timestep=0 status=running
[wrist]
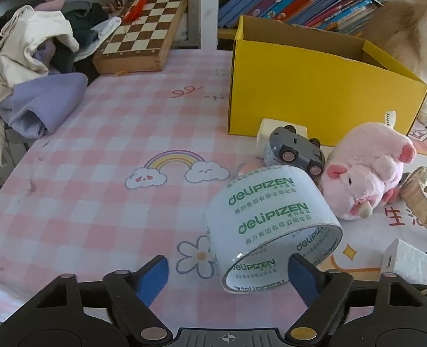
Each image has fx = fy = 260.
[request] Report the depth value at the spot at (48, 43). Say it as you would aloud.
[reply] thirty-five centimetres
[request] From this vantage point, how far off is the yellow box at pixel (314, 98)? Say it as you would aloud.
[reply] twenty-six centimetres
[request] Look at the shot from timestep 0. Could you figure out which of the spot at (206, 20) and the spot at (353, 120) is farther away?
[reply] the spot at (206, 20)
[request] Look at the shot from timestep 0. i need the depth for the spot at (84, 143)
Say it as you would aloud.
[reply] thirty centimetres
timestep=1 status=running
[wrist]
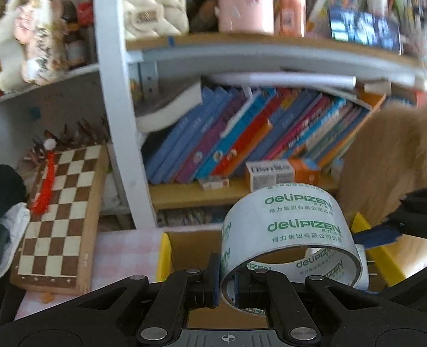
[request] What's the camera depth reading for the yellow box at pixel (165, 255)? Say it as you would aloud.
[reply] twenty-five centimetres
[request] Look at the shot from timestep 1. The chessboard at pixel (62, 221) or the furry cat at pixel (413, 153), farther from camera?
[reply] the chessboard
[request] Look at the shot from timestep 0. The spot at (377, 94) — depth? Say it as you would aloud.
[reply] twenty-four centimetres
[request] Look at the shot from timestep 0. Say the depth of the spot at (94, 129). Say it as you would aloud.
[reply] thirty-two centimetres
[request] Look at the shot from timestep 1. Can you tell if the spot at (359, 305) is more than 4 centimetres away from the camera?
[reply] yes
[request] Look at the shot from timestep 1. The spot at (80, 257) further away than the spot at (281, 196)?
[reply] yes
